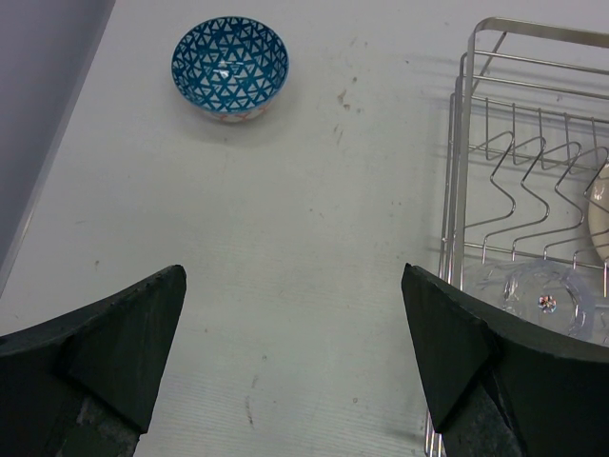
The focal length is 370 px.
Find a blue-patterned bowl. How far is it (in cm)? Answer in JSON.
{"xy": [229, 64], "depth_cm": 41.5}
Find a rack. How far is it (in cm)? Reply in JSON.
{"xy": [529, 128], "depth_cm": 42.4}
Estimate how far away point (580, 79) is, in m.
0.445
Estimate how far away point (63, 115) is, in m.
0.411
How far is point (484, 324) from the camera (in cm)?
8.8
